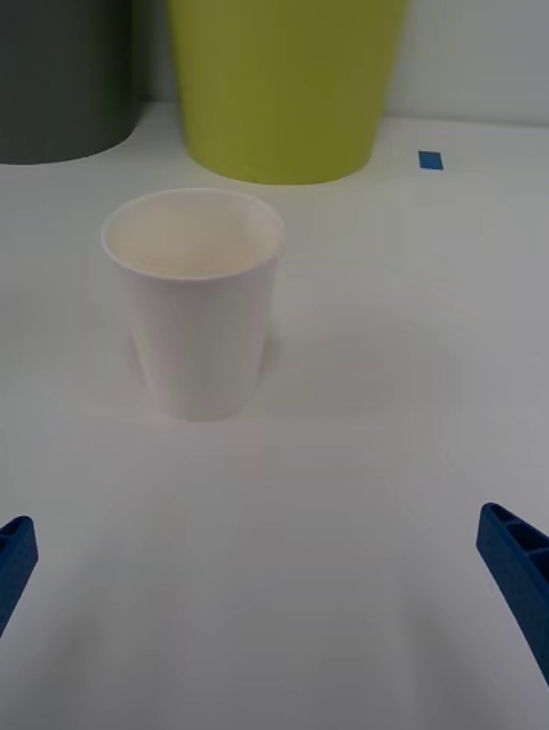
What's the range from the camera to the spot at 61,552, in inches? Digits only. -> 8.5
Which one is more distant from the lens: the spot at 219,252 or the spot at 396,625? -> spot at 219,252
depth from camera for the spot at 409,71
Use inches. Digits only. -> 21.8
